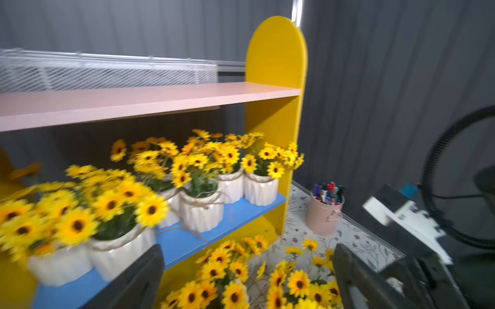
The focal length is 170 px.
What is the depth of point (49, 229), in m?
0.195
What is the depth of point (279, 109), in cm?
42.1
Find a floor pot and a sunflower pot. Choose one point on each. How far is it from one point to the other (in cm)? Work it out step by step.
Floor pot: at (260, 186), depth ≈ 42.0 cm
Sunflower pot: at (114, 254), depth ≈ 26.2 cm
Difference across the image ≈ 24.3 cm
Depth difference = 42.0 − 26.2 = 15.8 cm
Distance = √(difference across the image² + depth difference²) = √(24.3² + 15.8²) = 29.0 cm
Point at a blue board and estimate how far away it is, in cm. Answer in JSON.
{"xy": [67, 296], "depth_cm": 26.4}
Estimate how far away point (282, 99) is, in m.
0.407
